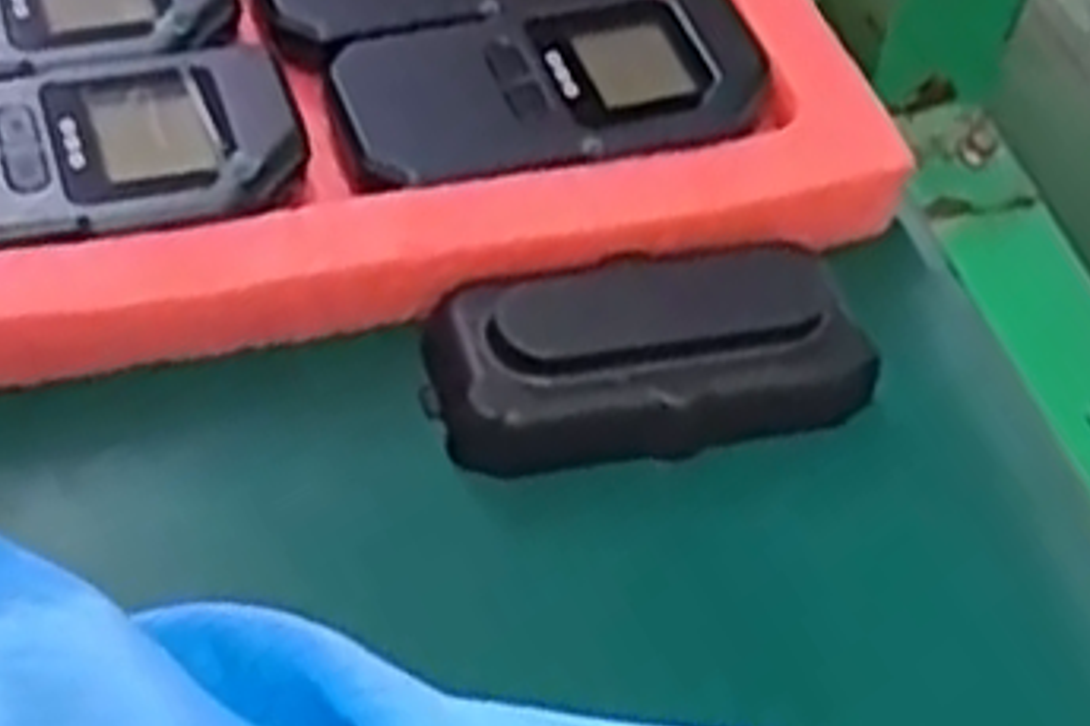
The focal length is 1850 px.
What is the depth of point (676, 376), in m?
0.45
